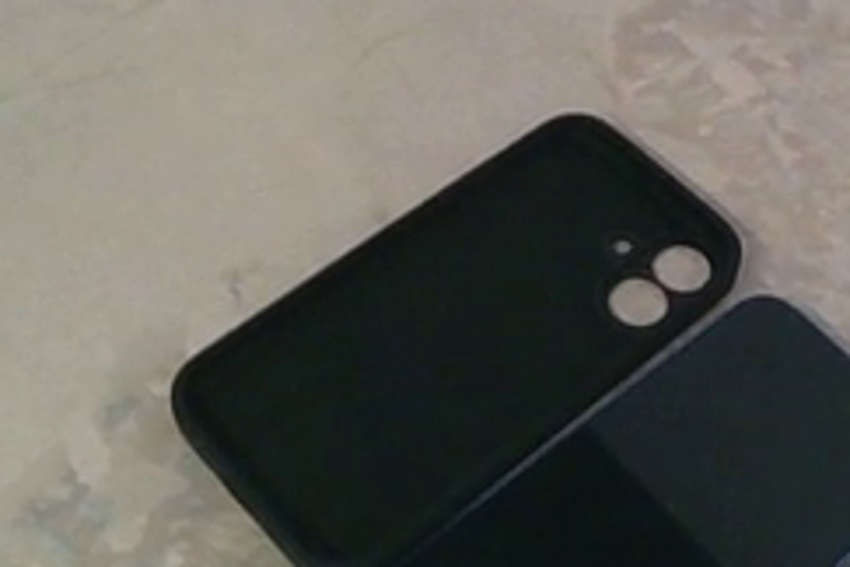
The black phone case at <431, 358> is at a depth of 36.5 centimetres.
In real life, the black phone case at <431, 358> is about 15.2 centimetres long.
